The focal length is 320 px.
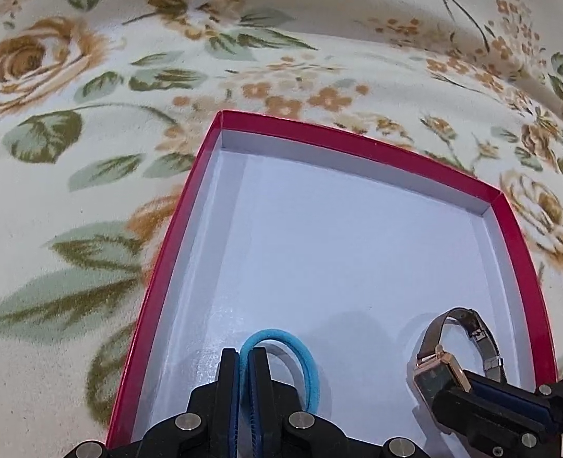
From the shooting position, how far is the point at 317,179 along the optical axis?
193 millimetres

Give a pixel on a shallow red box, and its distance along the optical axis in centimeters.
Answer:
(185, 212), 13.8 centimeters

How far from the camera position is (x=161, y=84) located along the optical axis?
243 millimetres

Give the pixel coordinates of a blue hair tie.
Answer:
(289, 353)

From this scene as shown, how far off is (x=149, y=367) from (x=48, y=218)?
0.119 meters

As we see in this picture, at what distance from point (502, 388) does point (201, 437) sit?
121 mm

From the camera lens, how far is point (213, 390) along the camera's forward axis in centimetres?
8.5

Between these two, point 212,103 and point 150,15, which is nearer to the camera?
point 212,103

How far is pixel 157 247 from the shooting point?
0.474ft

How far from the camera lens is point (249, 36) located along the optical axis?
29.4 centimetres

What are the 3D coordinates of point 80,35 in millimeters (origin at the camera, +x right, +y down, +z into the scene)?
(-196, -214, 242)

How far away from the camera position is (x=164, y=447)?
5.8cm

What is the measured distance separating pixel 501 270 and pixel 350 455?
18.9 centimetres

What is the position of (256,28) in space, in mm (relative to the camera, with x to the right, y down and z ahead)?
(-19, -218, 299)

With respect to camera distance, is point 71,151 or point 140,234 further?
point 71,151

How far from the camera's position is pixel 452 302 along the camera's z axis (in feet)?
0.528

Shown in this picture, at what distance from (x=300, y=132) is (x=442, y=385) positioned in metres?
0.156

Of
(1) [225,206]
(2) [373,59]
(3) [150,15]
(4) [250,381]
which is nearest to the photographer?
(4) [250,381]

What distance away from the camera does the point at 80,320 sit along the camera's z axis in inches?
4.50
